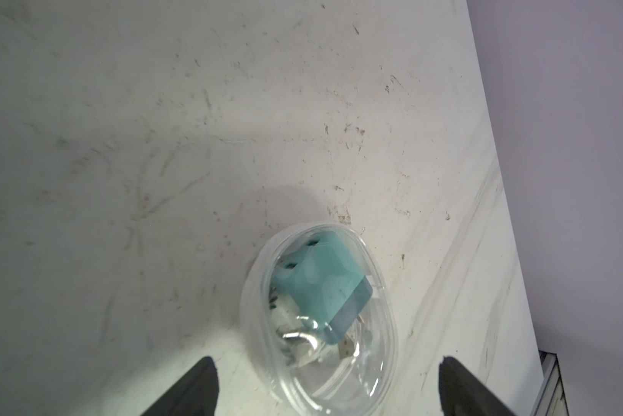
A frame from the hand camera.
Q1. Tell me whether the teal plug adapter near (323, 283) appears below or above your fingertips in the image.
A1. Above

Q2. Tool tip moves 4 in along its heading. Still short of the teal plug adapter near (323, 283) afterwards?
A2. No

